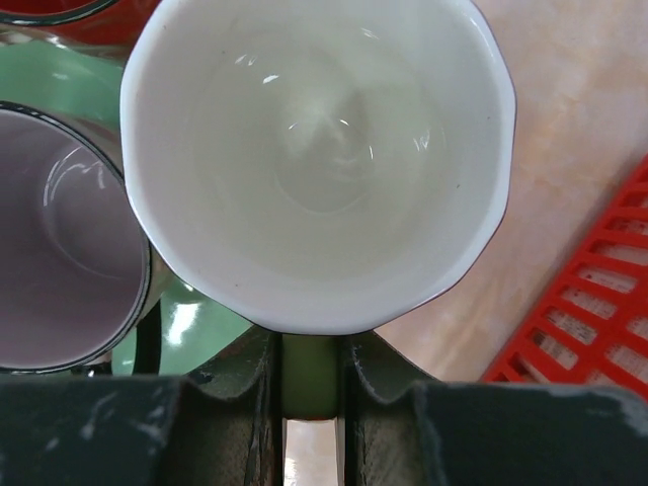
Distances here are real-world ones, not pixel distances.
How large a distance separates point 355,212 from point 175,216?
52 mm

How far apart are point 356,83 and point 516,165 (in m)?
0.149

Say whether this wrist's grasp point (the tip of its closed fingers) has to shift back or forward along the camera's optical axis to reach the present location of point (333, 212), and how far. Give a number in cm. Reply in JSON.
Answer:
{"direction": "back", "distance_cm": 2.8}

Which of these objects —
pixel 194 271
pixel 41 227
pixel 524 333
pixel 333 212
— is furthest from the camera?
pixel 524 333

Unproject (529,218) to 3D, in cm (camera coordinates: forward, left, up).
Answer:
(22.9, -11.9, 1.6)

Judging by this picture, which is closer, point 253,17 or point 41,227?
point 253,17

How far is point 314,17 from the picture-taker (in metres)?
0.095

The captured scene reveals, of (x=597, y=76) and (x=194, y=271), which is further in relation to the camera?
(x=597, y=76)

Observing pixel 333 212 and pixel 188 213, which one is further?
pixel 333 212

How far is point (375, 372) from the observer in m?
0.078

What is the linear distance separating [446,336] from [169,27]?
8.65 inches

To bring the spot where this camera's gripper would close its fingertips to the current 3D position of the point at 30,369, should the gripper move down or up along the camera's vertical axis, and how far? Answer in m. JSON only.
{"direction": "down", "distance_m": 0.021}

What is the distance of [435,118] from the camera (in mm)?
103

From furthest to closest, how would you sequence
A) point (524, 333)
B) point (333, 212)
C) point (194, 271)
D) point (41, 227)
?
point (524, 333)
point (41, 227)
point (333, 212)
point (194, 271)

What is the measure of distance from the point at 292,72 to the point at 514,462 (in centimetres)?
10.3

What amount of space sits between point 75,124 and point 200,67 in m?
0.056

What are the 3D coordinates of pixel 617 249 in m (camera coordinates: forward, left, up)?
(0.200, -0.149, -0.002)

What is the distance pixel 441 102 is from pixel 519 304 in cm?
18.3

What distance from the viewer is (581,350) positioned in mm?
183

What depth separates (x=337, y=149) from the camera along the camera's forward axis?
121 millimetres

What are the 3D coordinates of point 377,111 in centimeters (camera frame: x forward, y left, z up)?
(11.4, -1.5, 3.9)

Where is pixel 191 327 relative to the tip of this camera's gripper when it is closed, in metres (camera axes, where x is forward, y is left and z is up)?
(0.079, 0.072, -0.027)

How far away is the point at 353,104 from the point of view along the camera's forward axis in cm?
11.5

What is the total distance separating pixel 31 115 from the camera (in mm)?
116

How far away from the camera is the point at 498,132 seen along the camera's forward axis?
0.289 feet

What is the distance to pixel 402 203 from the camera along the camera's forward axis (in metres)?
0.111

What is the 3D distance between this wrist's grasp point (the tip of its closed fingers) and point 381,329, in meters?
0.103
